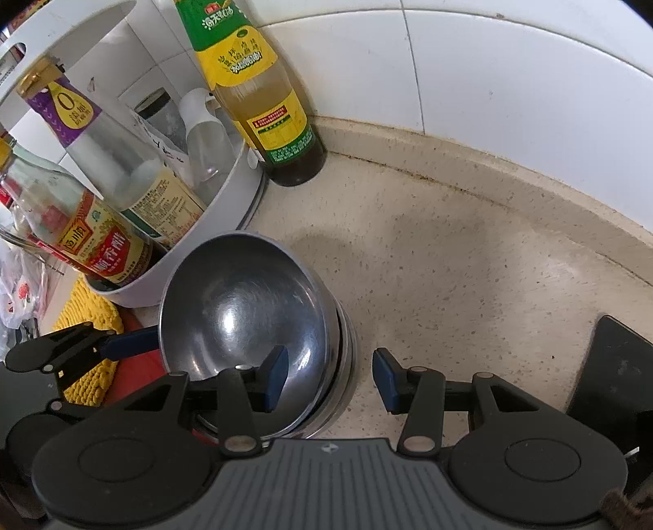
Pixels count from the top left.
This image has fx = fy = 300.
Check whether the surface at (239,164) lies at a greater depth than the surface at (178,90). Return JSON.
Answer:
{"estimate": false}
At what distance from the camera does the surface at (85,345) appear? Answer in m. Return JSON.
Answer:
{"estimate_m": 0.149}
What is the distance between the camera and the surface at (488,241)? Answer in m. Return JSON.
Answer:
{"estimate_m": 0.230}
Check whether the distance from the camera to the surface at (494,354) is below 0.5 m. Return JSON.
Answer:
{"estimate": true}
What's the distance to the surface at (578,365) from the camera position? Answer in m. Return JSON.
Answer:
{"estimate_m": 0.163}
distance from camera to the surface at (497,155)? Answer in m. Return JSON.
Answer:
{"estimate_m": 0.213}
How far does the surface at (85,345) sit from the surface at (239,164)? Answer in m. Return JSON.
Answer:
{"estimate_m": 0.222}
